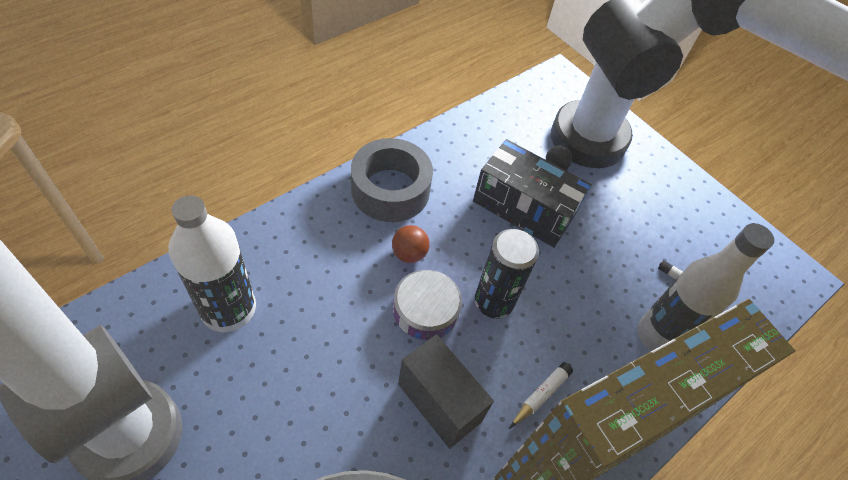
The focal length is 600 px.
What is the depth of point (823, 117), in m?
1.990
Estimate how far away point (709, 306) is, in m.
0.650
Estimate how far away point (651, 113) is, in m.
1.924
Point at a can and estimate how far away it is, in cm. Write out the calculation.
Pixel: (506, 272)
Edge pixels: (485, 264), (525, 283)
Size in pixels = √((525 − 485)² + (283 − 264)²) = 44 px
Real size ≈ 5.1 cm
Distance from the camera = focal length × real size / size in pixels = 600 × 5.1 / 44 = 69.5 cm
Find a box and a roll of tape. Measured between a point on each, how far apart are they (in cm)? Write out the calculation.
Box: pixel (530, 192), depth ≈ 79.3 cm
Roll of tape: pixel (396, 161), depth ≈ 87.0 cm
Gap in the image plane ≈ 18.9 cm
Depth gap = 87.0 − 79.3 = 7.7 cm
Total distance = √(gap in the image plane² + depth gap²) = √(18.9² + 7.7²) = 20.4 cm
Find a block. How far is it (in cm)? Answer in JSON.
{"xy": [443, 391], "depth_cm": 62.8}
